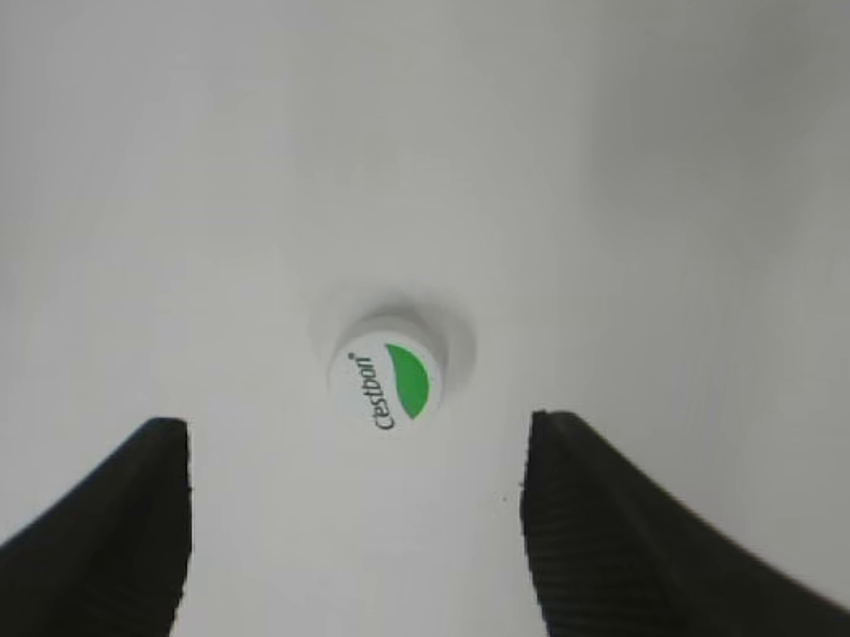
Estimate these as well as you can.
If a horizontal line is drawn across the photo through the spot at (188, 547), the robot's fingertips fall above it.
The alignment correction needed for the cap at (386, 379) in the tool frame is 0.8cm to the right and 2.8cm down.
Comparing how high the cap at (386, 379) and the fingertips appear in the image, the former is higher.
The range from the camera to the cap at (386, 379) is 20.3cm.
